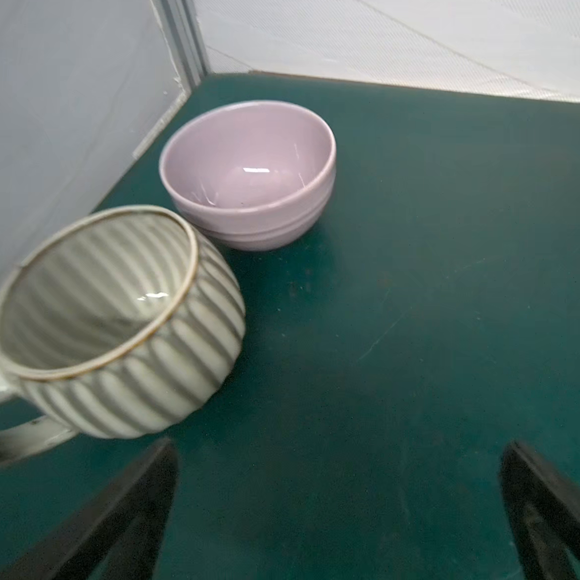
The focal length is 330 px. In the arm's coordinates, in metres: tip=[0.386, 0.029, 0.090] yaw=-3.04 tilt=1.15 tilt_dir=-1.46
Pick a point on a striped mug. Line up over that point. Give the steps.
Striped mug: pixel (116, 325)
Going straight down, the gripper lands at: (345, 501)
Offset right in the image ≈ -0.126 m
Offset up in the image ≈ 0.075 m
Image right, in the arm's axes = (cos(yaw), sin(yaw)) = (cos(-3.04), sin(-3.04)) = (-0.995, -0.101)
Image up, in the arm's axes = (-sin(yaw), cos(yaw)) = (0.101, -0.995)
Move = offset right × image right + offset up × image up = -0.126 × (-0.995, -0.101) + 0.075 × (0.101, -0.995) = (0.133, -0.062) m
New position = tip + move = (0.386, 0.029) + (0.133, -0.062) = (0.519, -0.033) m
Length of the move = √(0.133² + (-0.062)²) = 0.147 m
Lined up before moving (within 0.02 m)? 0.147 ≥ 0.02, so no
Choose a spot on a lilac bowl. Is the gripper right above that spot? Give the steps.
Lilac bowl: pixel (250, 176)
Going straight down, the gripper lands at: (345, 501)
Offset right in the image ≈ -0.073 m
Offset up in the image ≈ 0.204 m
Image right, in the arm's axes = (cos(yaw), sin(yaw)) = (cos(-3.04), sin(-3.04)) = (-0.995, -0.101)
Image up, in the arm's axes = (-sin(yaw), cos(yaw)) = (0.101, -0.995)
Move = offset right × image right + offset up × image up = -0.073 × (-0.995, -0.101) + 0.204 × (0.101, -0.995) = (0.093, -0.196) m
New position = tip + move = (0.386, 0.029) + (0.093, -0.196) = (0.479, -0.167) m
Length of the move = √(0.093² + (-0.196)²) = 0.217 m
Lined up (within 0.02 m)? 0.217 ≥ 0.02, so no
